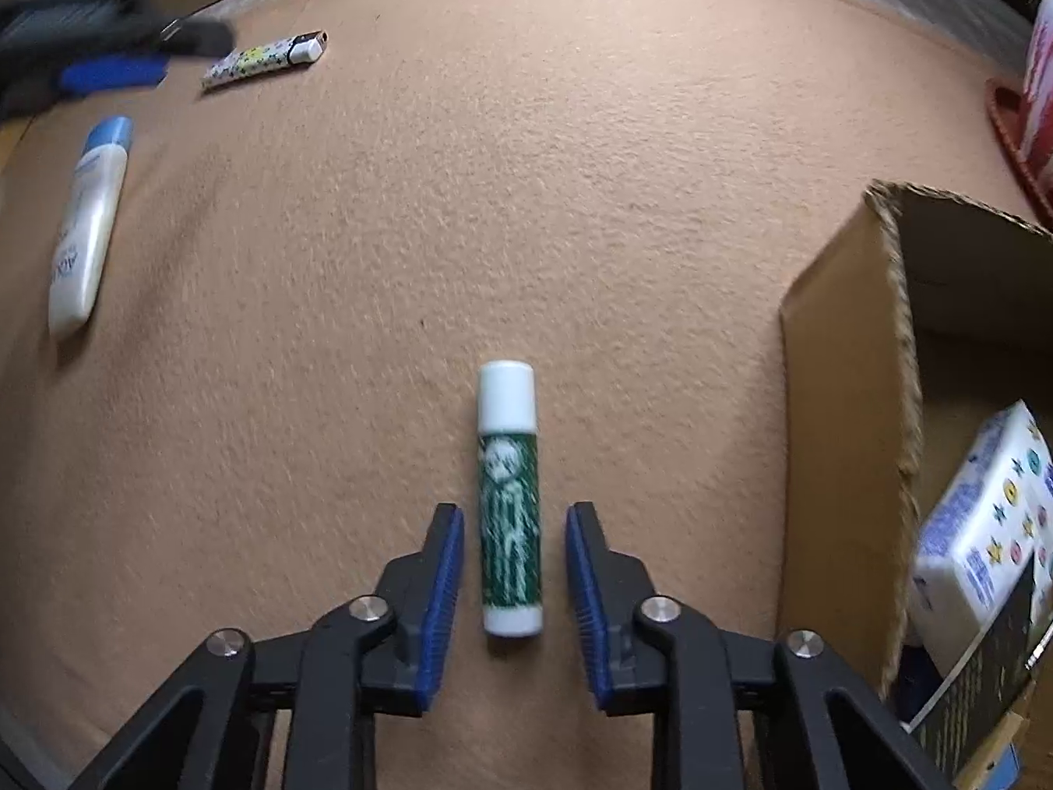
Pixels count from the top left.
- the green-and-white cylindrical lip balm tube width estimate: 1.6 centimetres
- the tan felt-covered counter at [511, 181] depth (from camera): 15.6 centimetres
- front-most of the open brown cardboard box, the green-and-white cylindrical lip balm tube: the open brown cardboard box
